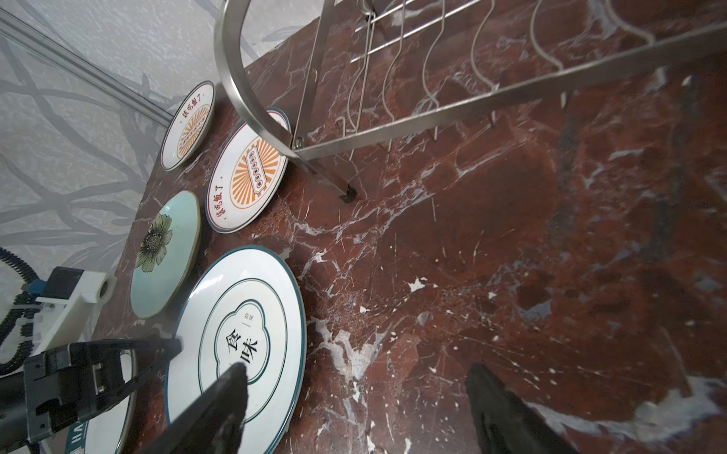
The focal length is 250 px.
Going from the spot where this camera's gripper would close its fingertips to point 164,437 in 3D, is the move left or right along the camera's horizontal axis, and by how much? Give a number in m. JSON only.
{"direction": "left", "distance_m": 0.048}

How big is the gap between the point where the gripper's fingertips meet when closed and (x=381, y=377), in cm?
11.4

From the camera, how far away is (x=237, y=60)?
0.540 ft

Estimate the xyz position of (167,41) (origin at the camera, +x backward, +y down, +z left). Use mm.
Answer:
(-531, -363, 391)

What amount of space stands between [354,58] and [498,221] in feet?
0.885

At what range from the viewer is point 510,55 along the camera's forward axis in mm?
214

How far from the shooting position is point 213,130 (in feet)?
1.676

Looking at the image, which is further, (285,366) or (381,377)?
(285,366)

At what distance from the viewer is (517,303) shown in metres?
0.162

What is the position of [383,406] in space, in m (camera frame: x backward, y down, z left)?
(-0.186, 0.121, -0.021)

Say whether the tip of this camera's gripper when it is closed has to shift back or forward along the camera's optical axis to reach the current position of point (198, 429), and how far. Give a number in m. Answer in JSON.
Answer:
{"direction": "back", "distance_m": 0.029}

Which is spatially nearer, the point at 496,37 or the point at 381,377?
the point at 381,377

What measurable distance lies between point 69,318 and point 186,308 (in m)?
0.103

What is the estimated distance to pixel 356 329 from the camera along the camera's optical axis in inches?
8.52

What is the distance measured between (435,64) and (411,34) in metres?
0.062

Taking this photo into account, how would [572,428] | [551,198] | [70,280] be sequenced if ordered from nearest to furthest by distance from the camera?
[572,428]
[551,198]
[70,280]

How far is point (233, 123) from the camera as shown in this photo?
1.532 feet

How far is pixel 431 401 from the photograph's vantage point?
0.561 feet

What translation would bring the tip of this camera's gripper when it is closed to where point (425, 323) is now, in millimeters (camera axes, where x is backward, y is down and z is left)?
(-92, 14, -51)

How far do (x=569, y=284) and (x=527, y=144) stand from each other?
95 millimetres

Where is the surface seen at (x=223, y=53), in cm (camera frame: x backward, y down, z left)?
(-15.9, -10.2, 8.2)

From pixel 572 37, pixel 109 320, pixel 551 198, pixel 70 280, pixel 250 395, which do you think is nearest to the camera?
pixel 551 198

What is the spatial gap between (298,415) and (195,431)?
0.187 meters

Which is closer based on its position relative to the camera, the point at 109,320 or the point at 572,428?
the point at 572,428

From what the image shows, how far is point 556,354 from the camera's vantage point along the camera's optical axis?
0.476ft

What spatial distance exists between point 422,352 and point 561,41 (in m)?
0.243

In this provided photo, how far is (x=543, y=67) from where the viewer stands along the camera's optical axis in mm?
196
